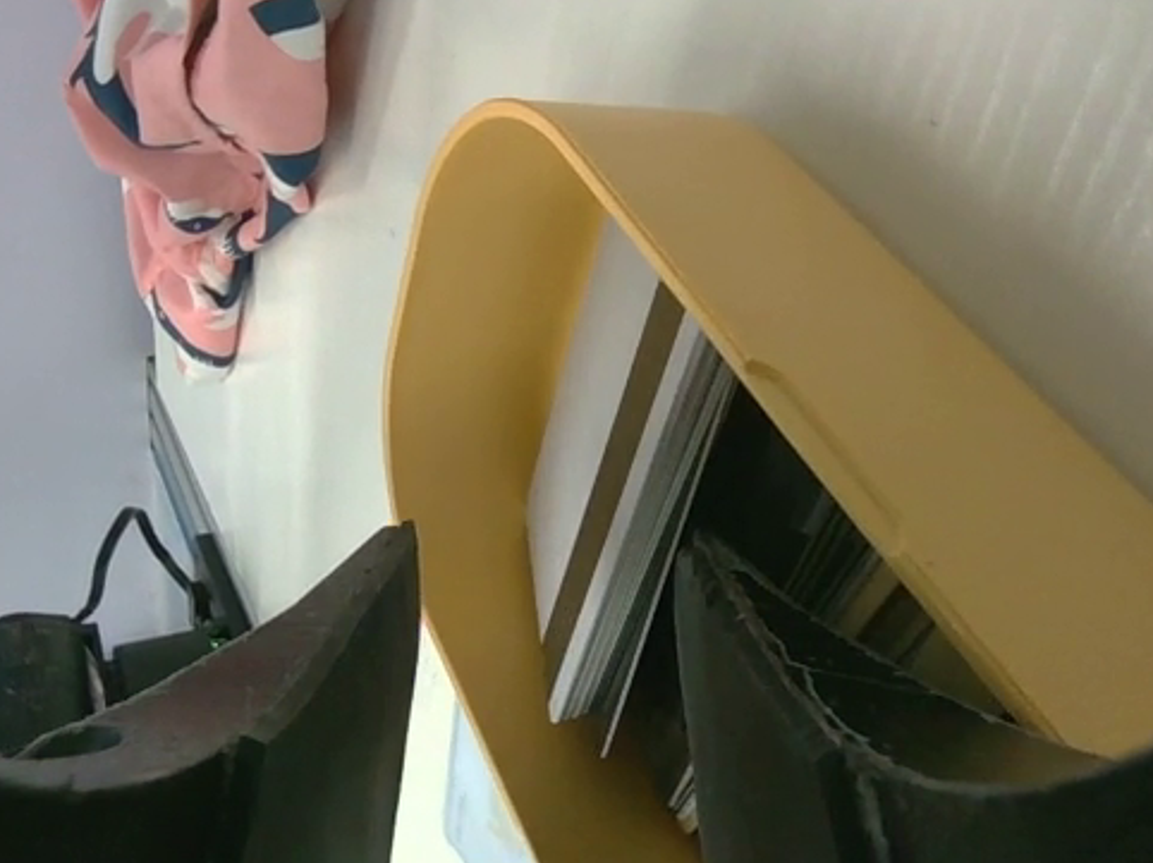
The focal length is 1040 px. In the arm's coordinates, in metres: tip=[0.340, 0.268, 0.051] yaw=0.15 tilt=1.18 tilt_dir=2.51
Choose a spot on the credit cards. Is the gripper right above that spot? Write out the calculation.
Credit cards: pixel (613, 448)
Where the gripper would land: (642, 526)
Gap right in the image ~ -0.006 m
Gap up in the image ~ 0.011 m
Image right, in the arm's axes = (cos(yaw), sin(yaw)) = (cos(0.15), sin(0.15)) = (0.989, 0.149)
Image up, in the arm's axes = (-sin(yaw), cos(yaw)) = (-0.149, 0.989)
Move = gap right * image right + gap up * image up = -0.006 * (0.989, 0.149) + 0.011 * (-0.149, 0.989) = (-0.008, 0.010) m
New position = tip + move = (0.340, 0.268) + (-0.008, 0.010) = (0.332, 0.278) m
Length of the move = sqrt((-0.008)**2 + 0.010**2) = 0.013 m
Lined up (within 0.02 m)? 0.013 < 0.02, so yes
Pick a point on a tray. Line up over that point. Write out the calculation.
Tray: pixel (981, 496)
Where the gripper would land: (642, 526)
Gap right in the image ~ 0.062 m
Gap up in the image ~ 0.019 m
Image right, in the arm's axes = (cos(yaw), sin(yaw)) = (cos(0.15), sin(0.15)) = (0.989, 0.149)
Image up, in the arm's axes = (-sin(yaw), cos(yaw)) = (-0.149, 0.989)
Move = gap right * image right + gap up * image up = 0.062 * (0.989, 0.149) + 0.019 * (-0.149, 0.989) = (0.058, 0.028) m
New position = tip + move = (0.340, 0.268) + (0.058, 0.028) = (0.398, 0.296) m
Length of the move = sqrt(0.058**2 + 0.028**2) = 0.064 m
Already lined up (within 0.02 m)? 0.064 >= 0.02, so no
